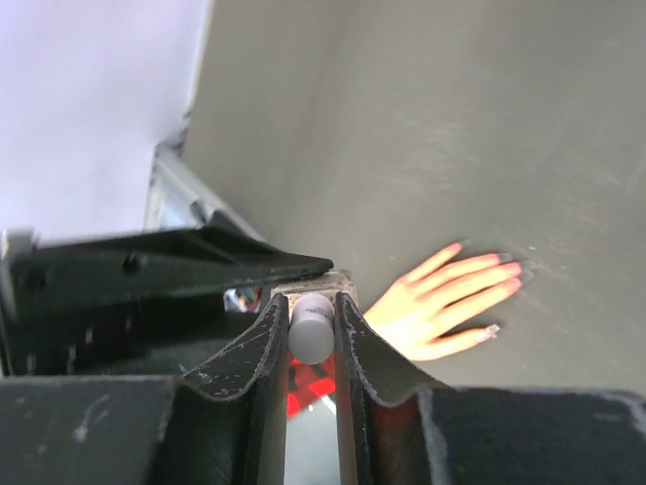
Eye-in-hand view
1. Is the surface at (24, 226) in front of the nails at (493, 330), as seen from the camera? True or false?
False
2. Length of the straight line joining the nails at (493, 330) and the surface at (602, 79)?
Approximately 0.220 m.
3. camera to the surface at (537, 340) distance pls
Estimated at 0.352 m.
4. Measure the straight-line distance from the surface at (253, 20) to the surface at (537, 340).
The distance is about 0.510 m.
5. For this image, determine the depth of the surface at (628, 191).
Depth: 0.296 m.
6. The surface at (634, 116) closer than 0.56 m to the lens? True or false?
True
